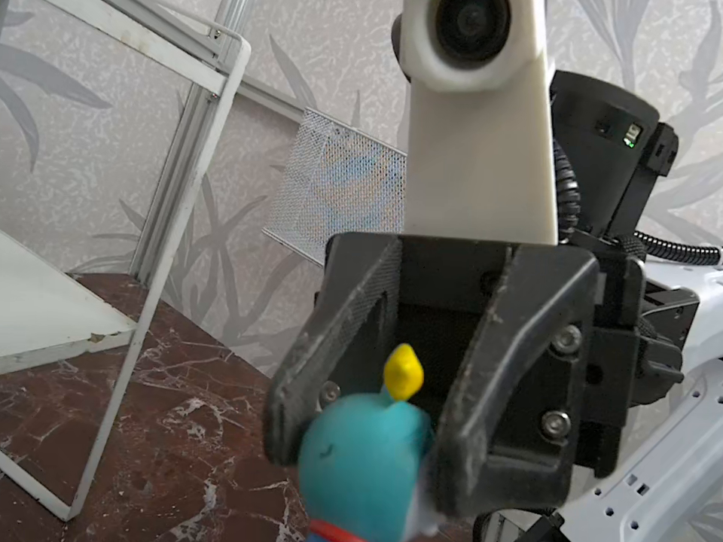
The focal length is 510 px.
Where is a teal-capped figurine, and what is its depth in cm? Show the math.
Location: (370, 438)
Endpoints: (302, 497), (434, 512)
Apparent size = √((434 - 302)² + (512 - 497)²) = 133 px
Real size ≈ 2.3 cm
Distance from the camera = focal length × real size / apparent size = 510 × 2.3 / 133 = 8.8 cm
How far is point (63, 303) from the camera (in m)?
0.343
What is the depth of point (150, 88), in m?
0.815
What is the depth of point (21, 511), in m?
0.388
